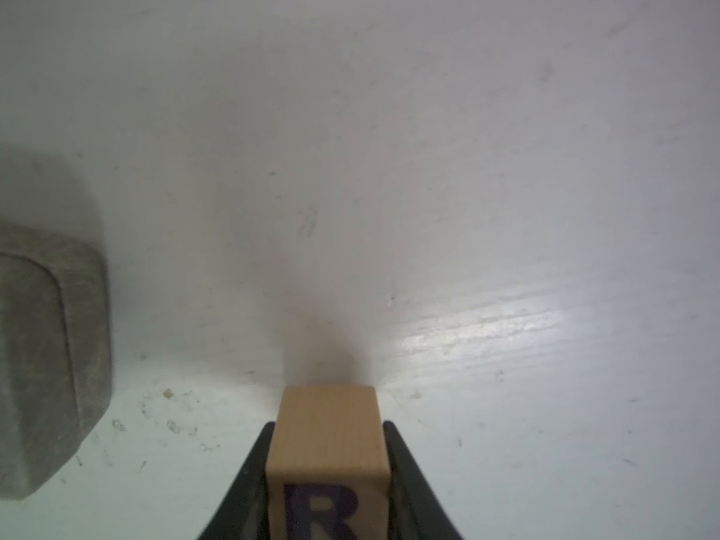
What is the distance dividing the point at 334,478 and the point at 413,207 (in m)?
0.067

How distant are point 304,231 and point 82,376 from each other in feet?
0.265

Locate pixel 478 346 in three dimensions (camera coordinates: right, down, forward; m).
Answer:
(0.038, 0.023, 0.103)

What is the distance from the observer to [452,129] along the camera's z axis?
0.079 meters

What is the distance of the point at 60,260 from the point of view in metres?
0.075

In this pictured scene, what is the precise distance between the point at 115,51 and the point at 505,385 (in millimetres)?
146

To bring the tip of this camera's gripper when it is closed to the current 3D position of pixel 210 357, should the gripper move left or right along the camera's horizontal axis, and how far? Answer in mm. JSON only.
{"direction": "left", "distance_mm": 43}

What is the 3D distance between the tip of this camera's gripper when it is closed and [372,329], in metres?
0.034

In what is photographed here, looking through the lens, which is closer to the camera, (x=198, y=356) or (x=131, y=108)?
(x=131, y=108)

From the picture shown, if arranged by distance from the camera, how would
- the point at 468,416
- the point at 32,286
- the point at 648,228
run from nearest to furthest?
the point at 32,286
the point at 648,228
the point at 468,416

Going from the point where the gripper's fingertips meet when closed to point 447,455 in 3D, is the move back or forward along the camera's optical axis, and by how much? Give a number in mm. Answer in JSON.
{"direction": "forward", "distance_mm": 24}

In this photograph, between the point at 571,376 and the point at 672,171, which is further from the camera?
the point at 571,376

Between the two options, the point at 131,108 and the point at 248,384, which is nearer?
the point at 131,108

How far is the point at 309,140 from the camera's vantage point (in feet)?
0.259

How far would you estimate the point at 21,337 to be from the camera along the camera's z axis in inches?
2.62

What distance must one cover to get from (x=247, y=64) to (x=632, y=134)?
97mm

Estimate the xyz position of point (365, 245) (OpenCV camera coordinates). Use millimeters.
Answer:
(1, -7, 90)

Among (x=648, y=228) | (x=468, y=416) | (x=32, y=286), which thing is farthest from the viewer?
(x=468, y=416)

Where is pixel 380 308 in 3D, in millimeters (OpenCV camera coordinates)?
(6, 11, 97)

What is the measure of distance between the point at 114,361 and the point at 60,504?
8.7 centimetres

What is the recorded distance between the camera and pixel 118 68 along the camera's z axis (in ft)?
0.232

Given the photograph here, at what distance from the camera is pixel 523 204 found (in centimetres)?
8.6

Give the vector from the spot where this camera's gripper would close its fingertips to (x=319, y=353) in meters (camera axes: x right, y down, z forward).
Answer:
(-0.005, -0.022, 0.008)

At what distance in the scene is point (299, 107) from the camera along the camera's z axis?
0.076 metres

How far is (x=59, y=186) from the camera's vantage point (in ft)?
0.261

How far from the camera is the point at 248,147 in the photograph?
0.079 metres
